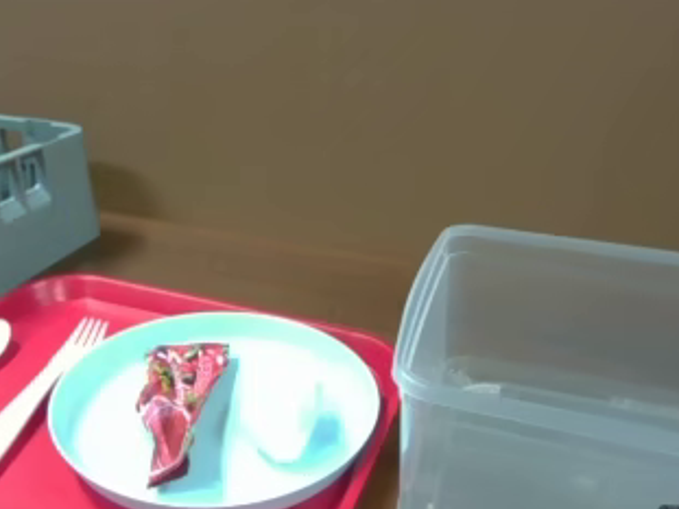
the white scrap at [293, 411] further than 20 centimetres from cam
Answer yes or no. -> Yes
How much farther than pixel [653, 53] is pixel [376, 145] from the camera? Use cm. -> Approx. 8.6 centimetres
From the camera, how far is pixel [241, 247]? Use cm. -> Approx. 64.0 centimetres
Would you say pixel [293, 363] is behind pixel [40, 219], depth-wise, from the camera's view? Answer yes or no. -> No
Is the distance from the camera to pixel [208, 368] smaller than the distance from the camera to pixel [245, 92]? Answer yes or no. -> Yes
